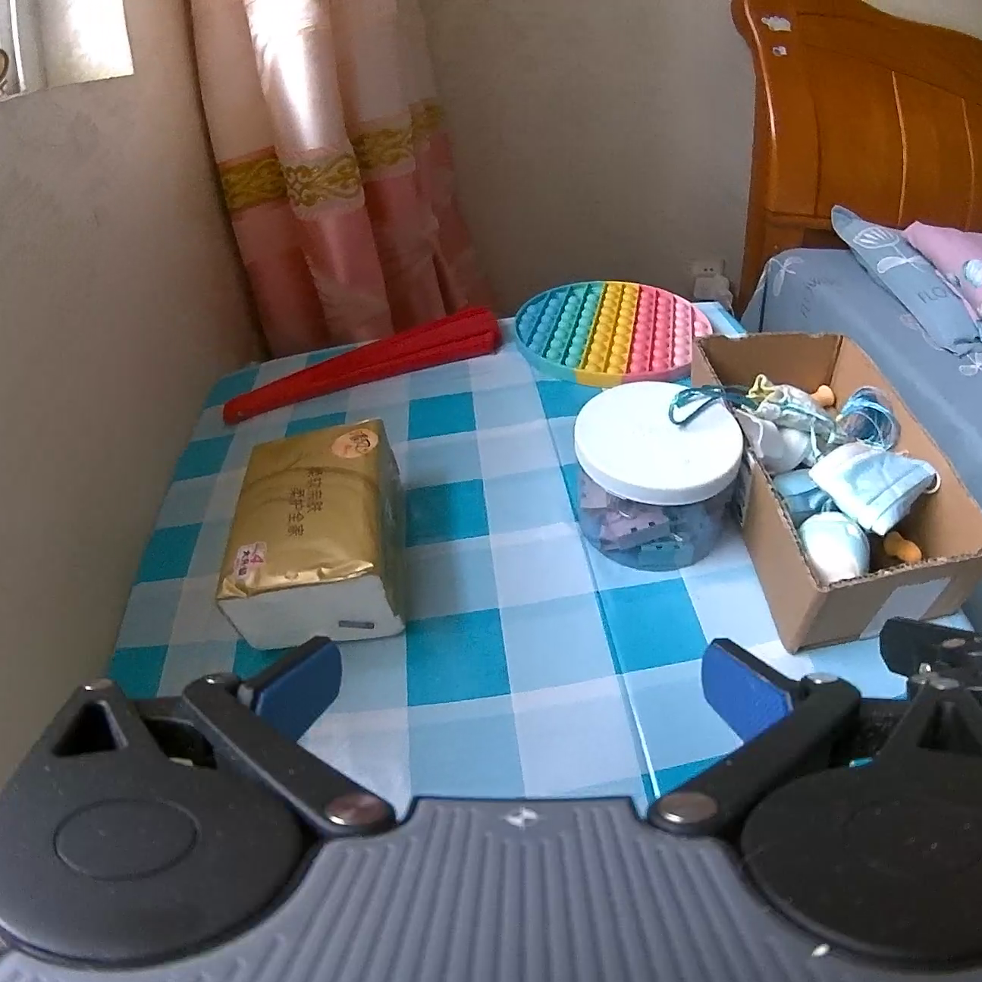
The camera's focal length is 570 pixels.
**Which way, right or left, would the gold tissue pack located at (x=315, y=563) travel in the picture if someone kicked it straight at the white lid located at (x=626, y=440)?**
right

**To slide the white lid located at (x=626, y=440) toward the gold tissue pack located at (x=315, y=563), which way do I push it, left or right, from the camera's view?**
left

